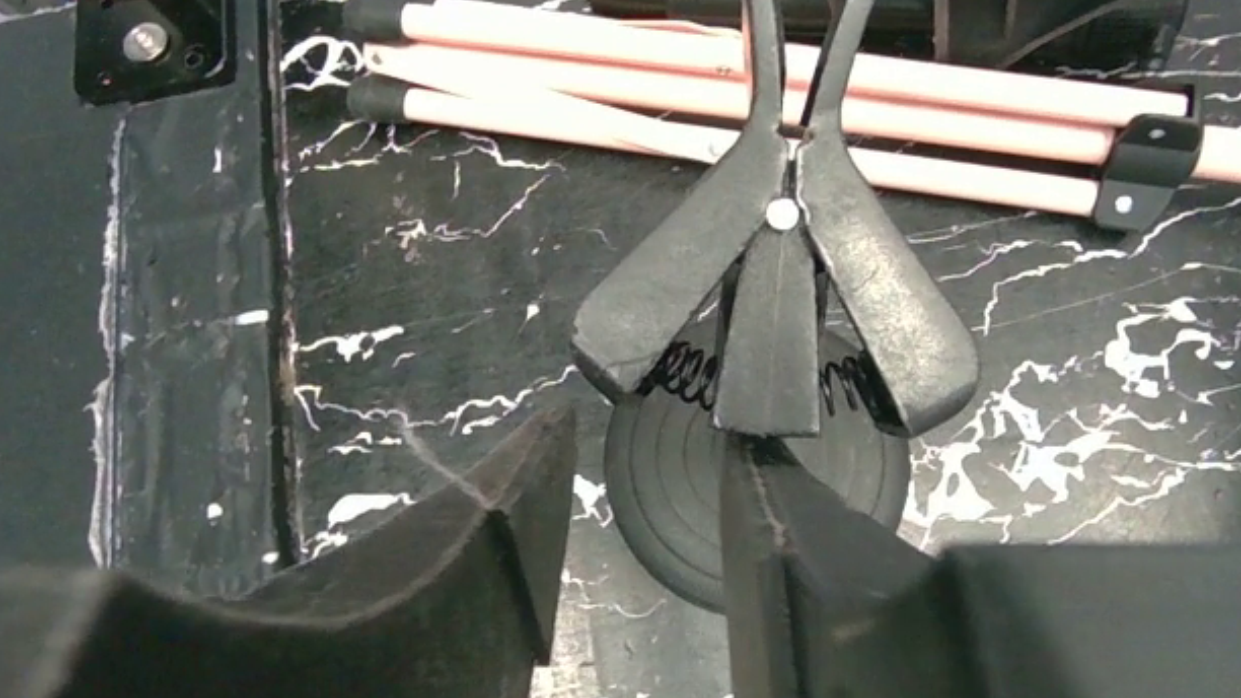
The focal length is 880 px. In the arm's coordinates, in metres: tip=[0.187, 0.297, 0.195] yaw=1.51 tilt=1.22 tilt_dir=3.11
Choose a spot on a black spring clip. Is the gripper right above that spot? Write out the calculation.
Black spring clip: at (799, 230)
Where the gripper would land: (640, 423)
Offset right in the picture ≈ 0.025 m
Offset up in the picture ≈ 0.014 m
Picture right, in the arm's axes = (cos(yaw), sin(yaw)) = (cos(1.51), sin(1.51)) = (0.061, 0.998)
Picture up, in the arm's axes = (-sin(yaw), cos(yaw)) = (-0.998, 0.061)
Move = offset right · picture right + offset up · picture up = 0.025 · (0.061, 0.998) + 0.014 · (-0.998, 0.061) = (-0.012, 0.026) m
Goal = tip + move = (0.187, 0.297) + (-0.012, 0.026) = (0.175, 0.323) m
Length of the move = √((-0.012)² + 0.026²) = 0.029 m
Lined up (within 0.02 m)? 0.029 ≥ 0.02, so no
